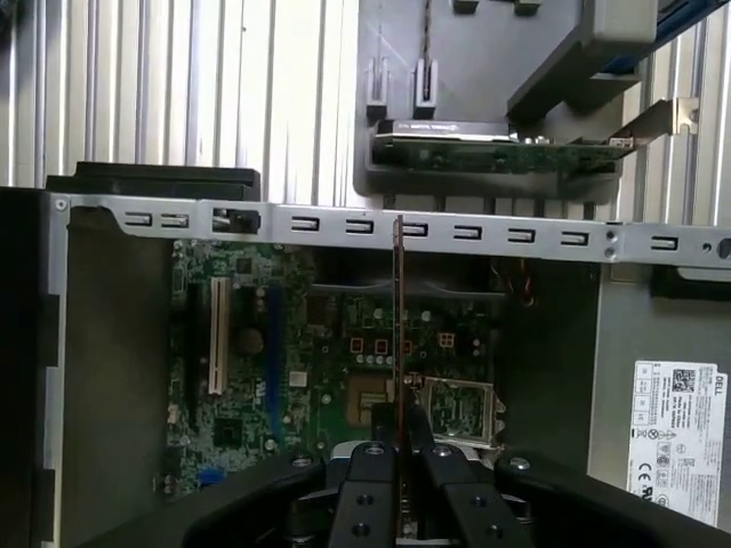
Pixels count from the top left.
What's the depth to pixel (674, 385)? ~0.202 m.
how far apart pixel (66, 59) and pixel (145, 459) ~0.311 m.
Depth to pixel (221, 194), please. ~0.203 m.
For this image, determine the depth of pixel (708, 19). ~0.347 m.
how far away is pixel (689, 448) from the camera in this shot ~0.203 m.
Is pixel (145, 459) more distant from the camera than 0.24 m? Yes.
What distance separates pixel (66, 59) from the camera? ~0.347 m.
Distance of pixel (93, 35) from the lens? ~0.347 m.
